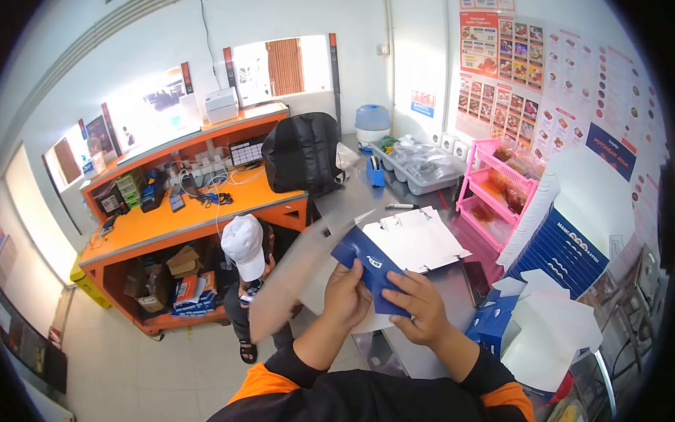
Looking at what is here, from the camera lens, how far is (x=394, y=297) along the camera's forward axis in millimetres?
268

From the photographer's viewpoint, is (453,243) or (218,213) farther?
(218,213)

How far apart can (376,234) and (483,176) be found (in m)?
0.530

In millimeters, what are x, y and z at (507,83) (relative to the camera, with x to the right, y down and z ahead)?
(657, -488, 583)

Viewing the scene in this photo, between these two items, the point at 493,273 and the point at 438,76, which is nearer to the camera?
the point at 493,273

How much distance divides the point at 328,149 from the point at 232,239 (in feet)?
1.910

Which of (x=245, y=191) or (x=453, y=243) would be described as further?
(x=245, y=191)

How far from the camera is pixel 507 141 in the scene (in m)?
0.699

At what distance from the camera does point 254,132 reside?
1.290 meters

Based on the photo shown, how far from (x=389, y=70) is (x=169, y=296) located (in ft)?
7.483

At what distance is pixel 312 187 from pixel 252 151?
529 mm

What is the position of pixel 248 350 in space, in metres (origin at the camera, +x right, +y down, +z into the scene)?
(-0.550, 0.878, 1.159)

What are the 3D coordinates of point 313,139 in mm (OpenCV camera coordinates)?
(-107, -328, 998)

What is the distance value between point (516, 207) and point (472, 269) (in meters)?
0.357

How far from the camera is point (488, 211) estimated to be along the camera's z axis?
84.8cm

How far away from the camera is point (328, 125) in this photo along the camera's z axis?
101.1cm

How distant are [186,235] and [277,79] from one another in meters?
2.389

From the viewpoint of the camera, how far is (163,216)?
0.948 metres

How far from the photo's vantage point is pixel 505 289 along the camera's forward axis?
381mm

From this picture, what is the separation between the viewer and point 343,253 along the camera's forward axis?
0.313 metres

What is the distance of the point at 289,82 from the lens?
2.513 metres
